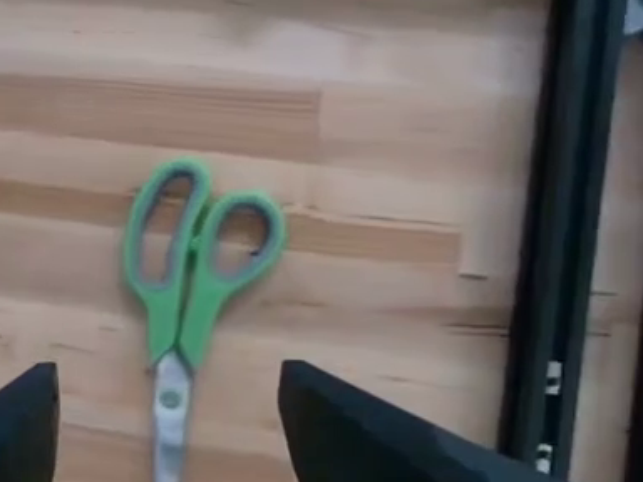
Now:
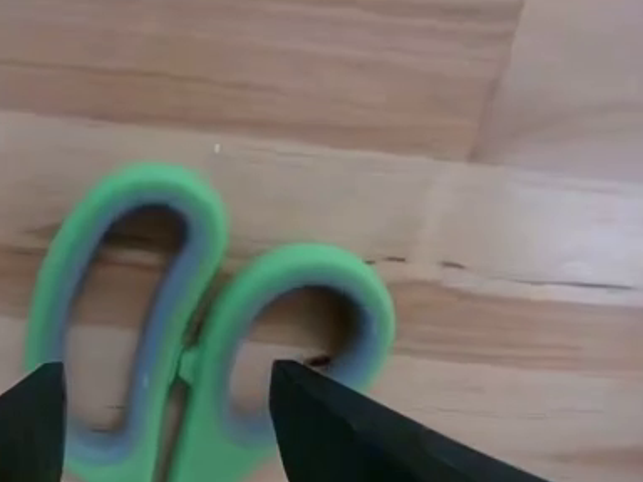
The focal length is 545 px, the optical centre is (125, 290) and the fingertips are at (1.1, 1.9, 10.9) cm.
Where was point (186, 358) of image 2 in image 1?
[193, 240]
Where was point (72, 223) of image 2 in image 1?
[147, 184]
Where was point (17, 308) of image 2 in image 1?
[121, 223]
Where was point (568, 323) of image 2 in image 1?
[371, 236]
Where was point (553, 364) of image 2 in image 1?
[368, 257]
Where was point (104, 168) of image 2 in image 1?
[162, 159]
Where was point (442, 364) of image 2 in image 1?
[313, 256]
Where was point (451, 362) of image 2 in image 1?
[317, 255]
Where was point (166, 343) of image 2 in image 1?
[186, 237]
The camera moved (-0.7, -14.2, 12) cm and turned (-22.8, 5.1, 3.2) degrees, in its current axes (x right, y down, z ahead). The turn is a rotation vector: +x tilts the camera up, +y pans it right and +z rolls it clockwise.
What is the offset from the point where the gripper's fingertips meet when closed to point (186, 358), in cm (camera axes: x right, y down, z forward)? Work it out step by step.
In image 1: (193, 240)
Lens distortion: small
Without the rotation = (193, 240) rotated by (22.8, -5.1, -3.2) degrees = (139, -2)
Shift in y = -2 - 358 = -360 px
Pixels from centre = -2 - 290 = -292 px
Depth = (focal length * move down - pixels from centre * move ahead) / shift = (545 * (-14.2) - (-292) * 12) / (-360) = (-7739 - (-3504)) / (-360) = -4235 / (-360) = 11.8 cm
Right of the camera = (x - centre x) * depth / focal length = (186 - 125) * 11.8 / 545 = 1.3 cm
Down from the camera = (y - centre y) * depth / focal length = (358 - 290) * 11.8 / 545 = 1.5 cm
Offset = (right, down, depth) - fingertips = (1.3, 1.5, 11.8) - (1.1, 1.9, 10.9) = (0.2, -0.4, 0.9) cm
Is that point where the fingertips would close? maybe
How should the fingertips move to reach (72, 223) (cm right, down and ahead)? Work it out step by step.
In image 1: (147, 184)
Lens distortion: small
Without the rotation = (147, 184) rotated by (22.8, -5.1, -3.2) degrees = (83, -75)
Shift in y = -75 - 223 = -298 px
Pixels from centre = -75 - 290 = -365 px
Depth = (focal length * move down - pixels from centre * move ahead) / shift = (545 * (-14.2) - (-365) * 12) / (-298) = (-7739 - (-4380)) / (-298) = -3359 / (-298) = 11.3 cm
Right of the camera = (x - centre x) * depth / focal length = (72 - 125) * 11.3 / 545 = -1.1 cm
Down from the camera = (y - centre y) * depth / focal length = (223 - 290) * 11.3 / 545 = -1.4 cm
Offset = (right, down, depth) - fingertips = (-1.1, -1.4, 11.3) - (1.1, 1.9, 10.9) = (-2.2, -3.3, 0.4) cm
Is that point where the fingertips would close? no
